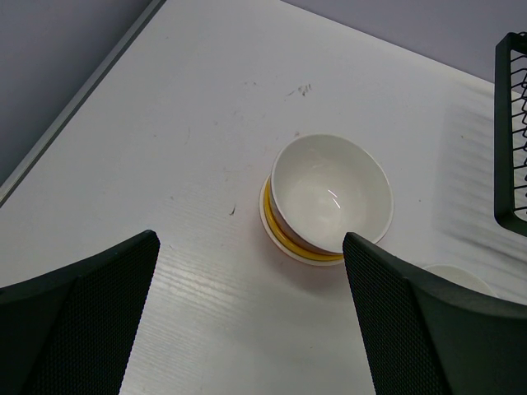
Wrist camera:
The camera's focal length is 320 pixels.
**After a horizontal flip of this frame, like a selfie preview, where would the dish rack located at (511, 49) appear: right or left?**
left

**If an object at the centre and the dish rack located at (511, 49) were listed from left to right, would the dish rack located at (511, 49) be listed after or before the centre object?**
after

